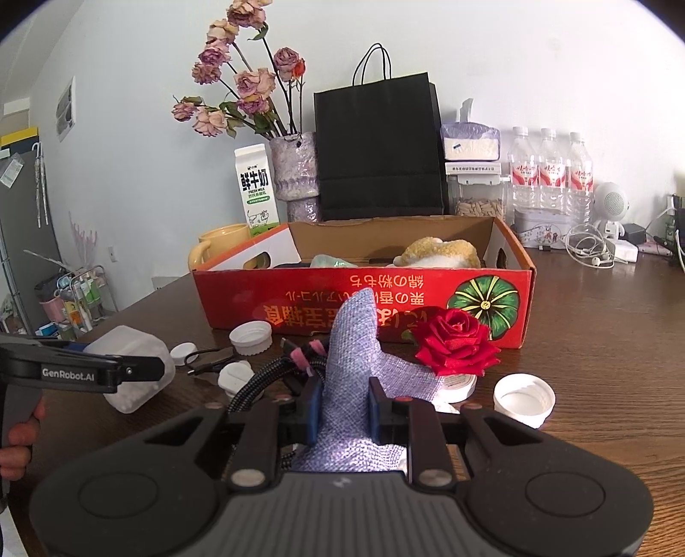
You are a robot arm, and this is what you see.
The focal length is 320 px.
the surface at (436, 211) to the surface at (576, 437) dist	19 inches
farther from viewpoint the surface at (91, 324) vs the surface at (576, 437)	The surface at (91, 324)
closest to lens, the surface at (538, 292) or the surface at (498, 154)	The surface at (538, 292)
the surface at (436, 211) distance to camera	22 inches
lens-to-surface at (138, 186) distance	41 inches
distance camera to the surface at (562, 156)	18 inches
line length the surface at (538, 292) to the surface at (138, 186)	54 inches
